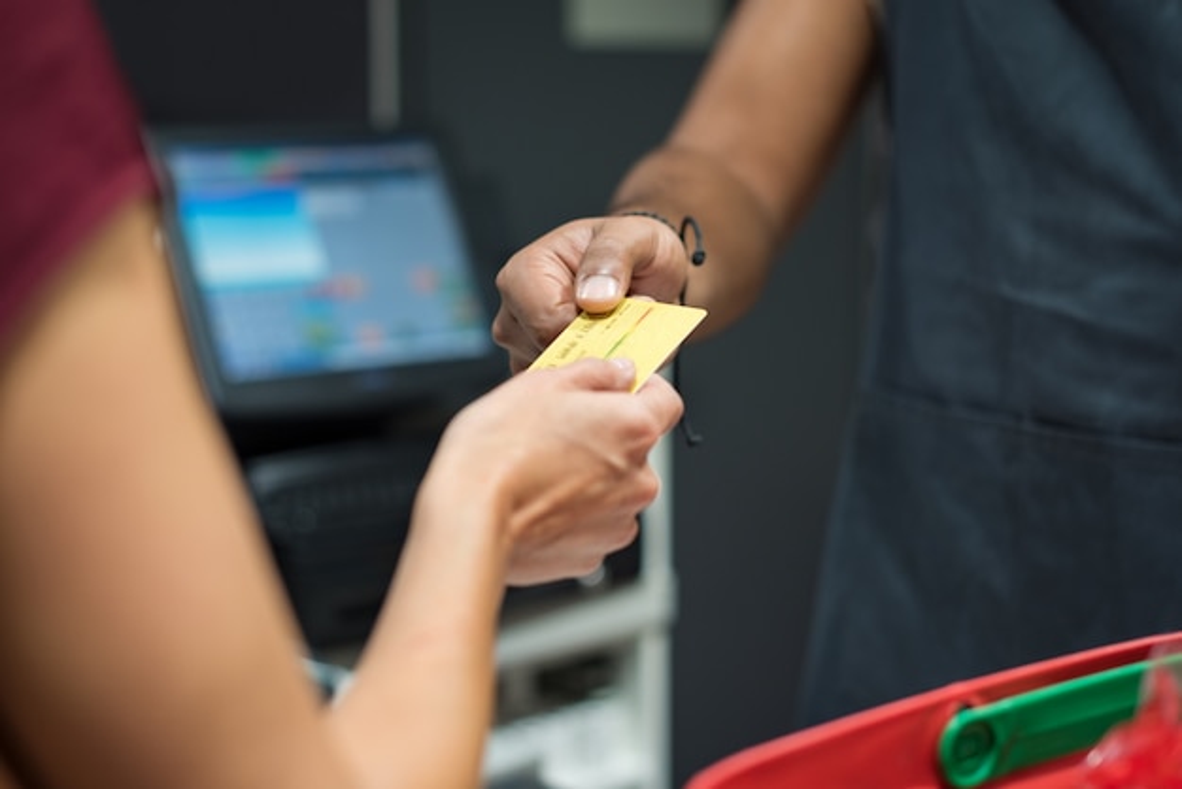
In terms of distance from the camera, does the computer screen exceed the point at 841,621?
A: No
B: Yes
B
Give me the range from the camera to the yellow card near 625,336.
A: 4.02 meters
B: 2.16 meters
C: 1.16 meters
C
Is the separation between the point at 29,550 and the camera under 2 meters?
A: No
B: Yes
B
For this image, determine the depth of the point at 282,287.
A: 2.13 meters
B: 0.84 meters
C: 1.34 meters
A
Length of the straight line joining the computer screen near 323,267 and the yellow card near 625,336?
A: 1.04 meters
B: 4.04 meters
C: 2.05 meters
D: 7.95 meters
A
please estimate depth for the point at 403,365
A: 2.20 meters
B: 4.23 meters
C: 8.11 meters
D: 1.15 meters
A
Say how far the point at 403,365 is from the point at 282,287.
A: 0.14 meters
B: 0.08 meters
A
